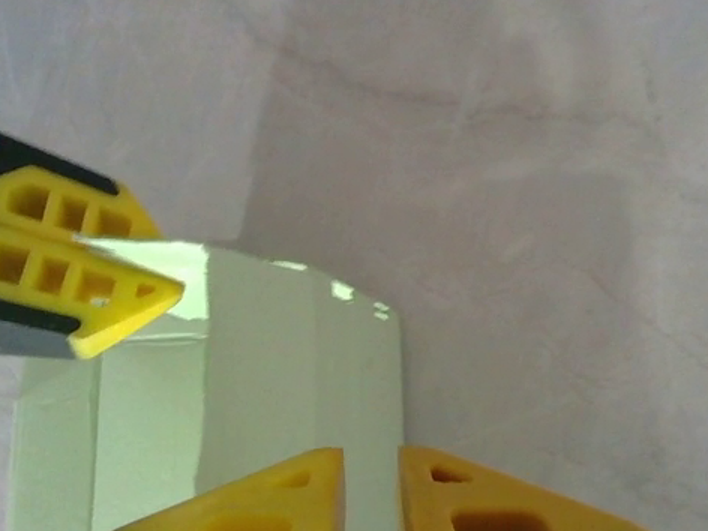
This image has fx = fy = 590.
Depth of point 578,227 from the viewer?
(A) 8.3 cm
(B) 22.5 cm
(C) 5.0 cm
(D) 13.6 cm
(B) 22.5 cm
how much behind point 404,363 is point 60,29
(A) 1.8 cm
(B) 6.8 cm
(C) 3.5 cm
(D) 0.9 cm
(B) 6.8 cm
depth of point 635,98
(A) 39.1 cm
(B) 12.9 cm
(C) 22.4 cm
(C) 22.4 cm
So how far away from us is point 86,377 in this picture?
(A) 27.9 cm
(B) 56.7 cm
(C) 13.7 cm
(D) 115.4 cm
(A) 27.9 cm
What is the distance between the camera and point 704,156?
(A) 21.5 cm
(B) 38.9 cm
(A) 21.5 cm
